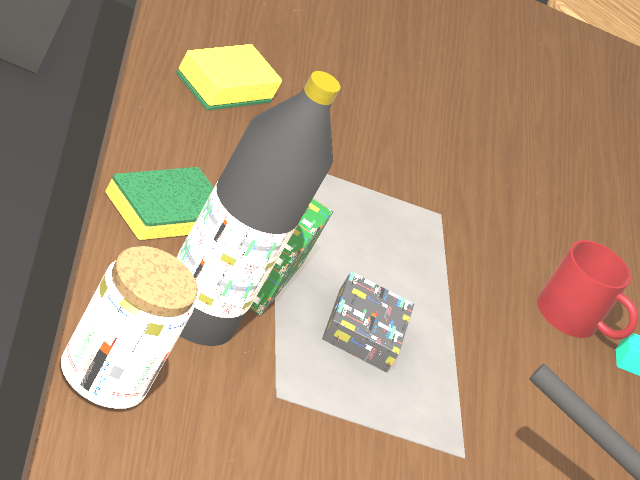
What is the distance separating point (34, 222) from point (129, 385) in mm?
1224

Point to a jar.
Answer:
(129,327)

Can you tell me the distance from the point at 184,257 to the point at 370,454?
0.875 feet

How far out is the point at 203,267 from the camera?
2457 mm

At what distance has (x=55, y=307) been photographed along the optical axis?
11.260ft

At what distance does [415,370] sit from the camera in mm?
2627

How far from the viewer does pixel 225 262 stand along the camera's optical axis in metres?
2.44

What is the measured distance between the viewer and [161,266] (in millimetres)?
2340

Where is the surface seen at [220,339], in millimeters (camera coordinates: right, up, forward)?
(-99, -99, 2512)

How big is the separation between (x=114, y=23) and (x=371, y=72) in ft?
3.49

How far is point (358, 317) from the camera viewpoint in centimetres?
260.2

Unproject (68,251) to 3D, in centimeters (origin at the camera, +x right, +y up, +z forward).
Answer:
(-35.1, -1.6, 353.4)

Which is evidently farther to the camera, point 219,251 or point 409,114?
point 409,114

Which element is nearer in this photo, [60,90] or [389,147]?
[389,147]

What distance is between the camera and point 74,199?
362.8cm

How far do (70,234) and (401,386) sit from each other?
107.2 centimetres

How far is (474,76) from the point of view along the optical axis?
312.8cm

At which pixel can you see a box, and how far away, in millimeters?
[368, 321], 2605 millimeters

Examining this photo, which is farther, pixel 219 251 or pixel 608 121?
pixel 608 121
